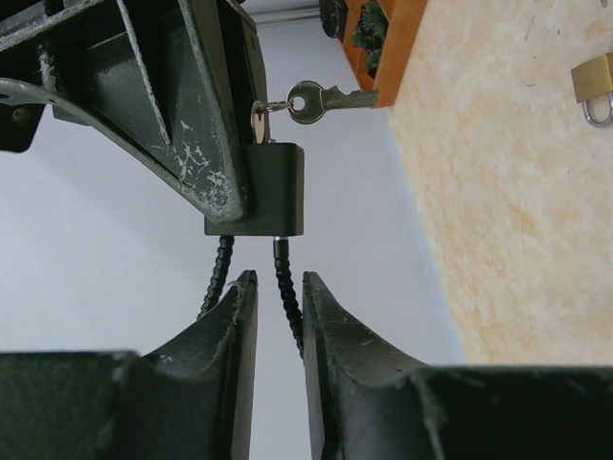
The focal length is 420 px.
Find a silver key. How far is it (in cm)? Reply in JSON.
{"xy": [313, 112], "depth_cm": 13.8}
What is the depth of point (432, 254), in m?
0.730
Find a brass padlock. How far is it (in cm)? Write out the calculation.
Position in the image: (596, 76)
Endpoints: (592, 58), (604, 125)
Apparent size = sqrt((604 - 592)^2 + (125 - 58)^2) = 68 px
Actual size ≈ 5.8 cm
Distance from the camera = focal length * actual size / apparent size = 420 * 5.8 / 68 = 35.8 cm
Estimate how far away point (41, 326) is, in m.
0.693
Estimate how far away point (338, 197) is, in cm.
78.8
